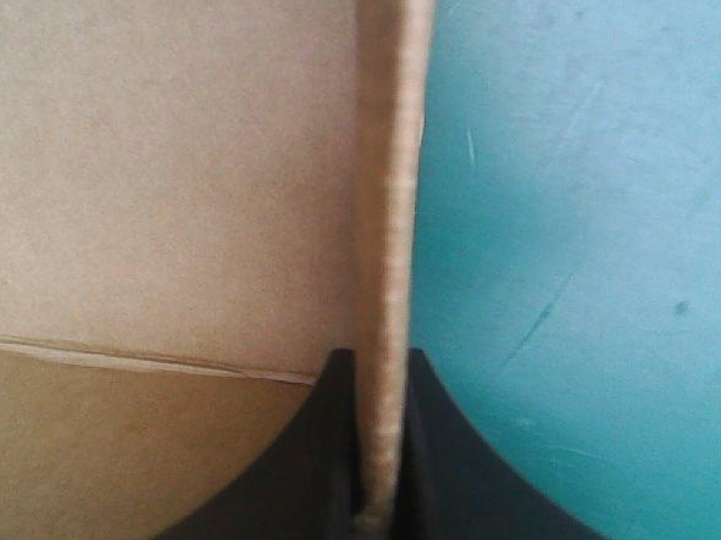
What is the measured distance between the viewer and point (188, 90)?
168mm

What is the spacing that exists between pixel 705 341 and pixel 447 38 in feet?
0.371

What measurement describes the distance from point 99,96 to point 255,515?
14.3 cm

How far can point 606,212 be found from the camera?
16.6 cm

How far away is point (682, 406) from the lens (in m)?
0.181

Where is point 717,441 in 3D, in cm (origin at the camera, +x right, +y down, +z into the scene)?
(10.7, 5.1, 18.3)

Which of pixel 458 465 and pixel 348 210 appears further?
pixel 348 210

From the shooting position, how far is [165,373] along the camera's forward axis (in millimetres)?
196

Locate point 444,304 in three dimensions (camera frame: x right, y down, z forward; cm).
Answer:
(2.5, 1.0, 18.1)

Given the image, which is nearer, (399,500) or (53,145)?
(399,500)

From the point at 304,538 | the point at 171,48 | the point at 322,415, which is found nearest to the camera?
the point at 304,538

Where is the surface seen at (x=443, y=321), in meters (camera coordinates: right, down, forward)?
(0.025, 0.015, 0.182)

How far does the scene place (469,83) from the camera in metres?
0.160

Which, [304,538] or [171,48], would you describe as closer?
[304,538]

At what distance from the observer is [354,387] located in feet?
0.336

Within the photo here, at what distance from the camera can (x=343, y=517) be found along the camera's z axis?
0.236 feet

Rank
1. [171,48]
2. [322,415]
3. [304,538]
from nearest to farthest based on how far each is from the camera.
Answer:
[304,538] < [322,415] < [171,48]

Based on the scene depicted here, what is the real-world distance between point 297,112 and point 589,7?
0.081 meters

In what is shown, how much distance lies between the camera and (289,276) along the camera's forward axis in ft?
0.594

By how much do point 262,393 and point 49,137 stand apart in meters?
0.099

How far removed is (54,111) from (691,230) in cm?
18.3

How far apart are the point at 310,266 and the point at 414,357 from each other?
72mm

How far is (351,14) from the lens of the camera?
0.156m
